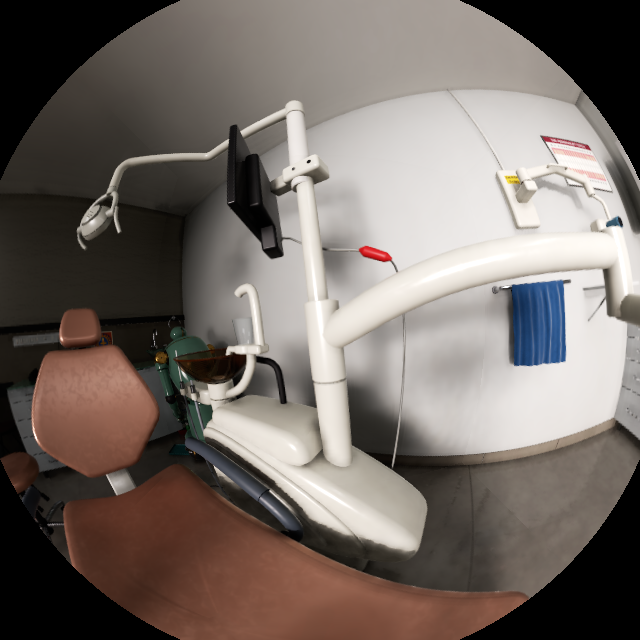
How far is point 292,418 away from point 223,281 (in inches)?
67.59

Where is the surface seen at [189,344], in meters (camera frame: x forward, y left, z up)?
(1.379, 0.991, -0.186)

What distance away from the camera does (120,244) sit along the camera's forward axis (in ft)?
5.076

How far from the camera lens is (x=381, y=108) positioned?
1.005 meters

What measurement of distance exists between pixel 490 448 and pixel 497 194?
154.5 cm

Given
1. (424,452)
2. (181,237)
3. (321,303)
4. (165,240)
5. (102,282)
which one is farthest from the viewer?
(181,237)

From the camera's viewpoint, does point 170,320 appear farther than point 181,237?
No

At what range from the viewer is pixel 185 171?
1490 millimetres

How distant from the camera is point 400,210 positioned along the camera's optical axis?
1072 mm

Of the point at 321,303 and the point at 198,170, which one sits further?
the point at 198,170

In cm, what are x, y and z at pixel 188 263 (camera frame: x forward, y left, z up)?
(225.7, 167.8, 72.1)

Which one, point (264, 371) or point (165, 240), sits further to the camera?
point (165, 240)

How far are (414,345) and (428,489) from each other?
2.910 ft

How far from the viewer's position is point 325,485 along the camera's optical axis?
395 millimetres

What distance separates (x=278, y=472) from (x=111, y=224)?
2937 mm

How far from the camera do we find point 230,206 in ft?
1.218

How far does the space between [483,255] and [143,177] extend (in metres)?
2.744

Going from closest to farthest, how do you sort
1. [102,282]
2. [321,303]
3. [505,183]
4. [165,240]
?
1. [321,303]
2. [505,183]
3. [102,282]
4. [165,240]

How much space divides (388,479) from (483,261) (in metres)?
0.586

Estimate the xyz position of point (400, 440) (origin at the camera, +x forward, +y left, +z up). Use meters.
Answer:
(1.137, -0.520, -0.779)

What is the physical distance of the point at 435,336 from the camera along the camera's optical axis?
3.387ft

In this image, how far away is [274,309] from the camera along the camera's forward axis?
1.560 metres

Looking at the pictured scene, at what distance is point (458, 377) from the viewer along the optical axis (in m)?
0.969
